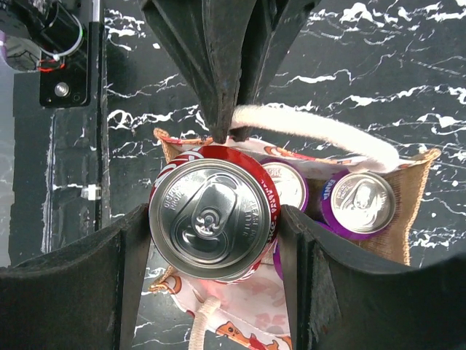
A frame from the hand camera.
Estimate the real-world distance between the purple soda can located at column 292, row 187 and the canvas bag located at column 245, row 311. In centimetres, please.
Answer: about 12.0 cm
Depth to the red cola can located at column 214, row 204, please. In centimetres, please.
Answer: about 12.6 cm
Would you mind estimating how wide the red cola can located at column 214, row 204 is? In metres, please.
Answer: about 0.058 m
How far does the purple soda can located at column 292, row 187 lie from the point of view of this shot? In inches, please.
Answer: about 9.9 in
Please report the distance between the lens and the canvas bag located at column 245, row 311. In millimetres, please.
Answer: about 259 mm
